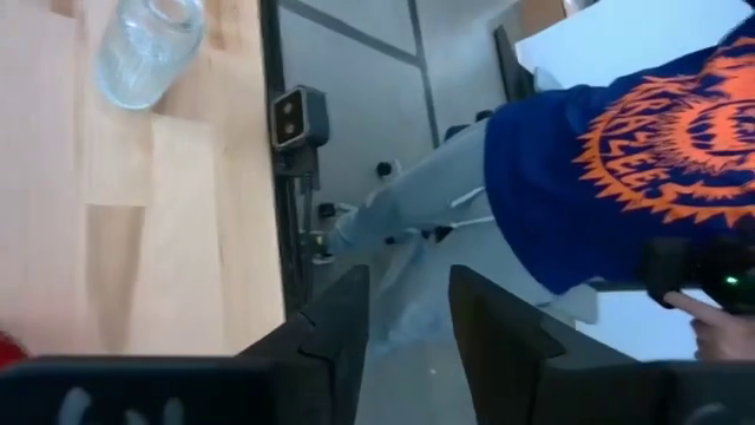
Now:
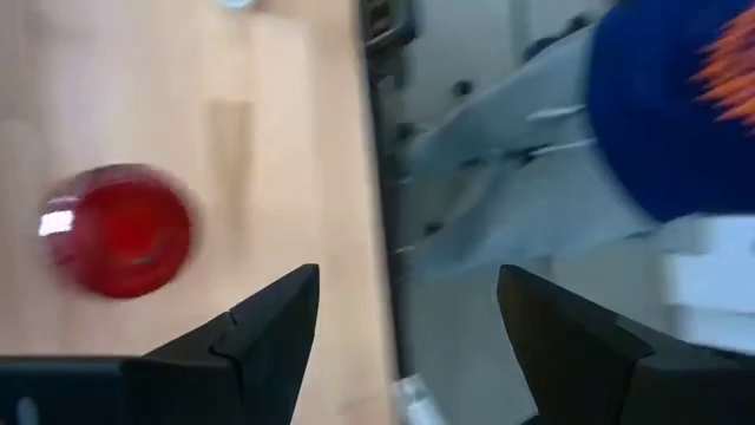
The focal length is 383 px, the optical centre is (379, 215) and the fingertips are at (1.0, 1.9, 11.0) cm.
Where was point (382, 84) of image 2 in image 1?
[291, 183]
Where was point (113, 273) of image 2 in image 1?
out of view
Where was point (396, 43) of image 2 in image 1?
[305, 147]
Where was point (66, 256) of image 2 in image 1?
out of view
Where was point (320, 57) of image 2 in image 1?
[224, 157]
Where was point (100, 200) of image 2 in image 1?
out of view
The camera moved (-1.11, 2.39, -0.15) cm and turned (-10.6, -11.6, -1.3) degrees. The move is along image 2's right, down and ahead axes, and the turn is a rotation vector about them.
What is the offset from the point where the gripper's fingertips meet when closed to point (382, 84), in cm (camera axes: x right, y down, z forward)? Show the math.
Match in image 1: (291, 183)
Lens distortion: small
With the camera's turn undone = (291, 183) rotated by (10.6, 11.6, 1.3) degrees = (370, 110)
Parallax in y = 110 - 84 = 26 px
Pixels from centre = 110 - 215 = -105 px
Depth = (focal length · move down - pixels from centre · move ahead) / parallax = (383 · 2.39 - (-105) · (-0.15)) / 26 = (915.37 - 15.75) / 26 = 899.62 / 26 = 34.6 cm
Right of the camera = (x - centre x) · depth / focal length = (382 - 379) · 34.6 / 383 = 0.3 cm
Down from the camera = (y - centre y) · depth / focal length = (84 - 215) · 34.6 / 383 = -11.8 cm
From the fingertips = (right, down, depth) - fingertips = (0.3, -11.8, 34.6) - (1.0, 1.9, 11.0) = (-0.7, -13.7, 23.6) cm
Would the fingertips close on that exact spot? no
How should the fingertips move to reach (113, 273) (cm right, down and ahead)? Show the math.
Match in image 1: out of view, so can't triangulate
Depth ≈ 13.1 cm
Right of the camera = (x - centre x) · depth / focal length = (113 - 379) · 13.1 / 383 = -9.1 cm
Down from the camera = (y - centre y) · depth / focal length = (273 - 215) · 13.1 / 383 = 2.0 cm
From the fingertips = (right, down, depth) - fingertips = (-9.1, 2.0, 13.1) - (1.0, 1.9, 11.0) = (-10.1, 0.1, 2.1) cm
Would the fingertips close on that exact spot? no
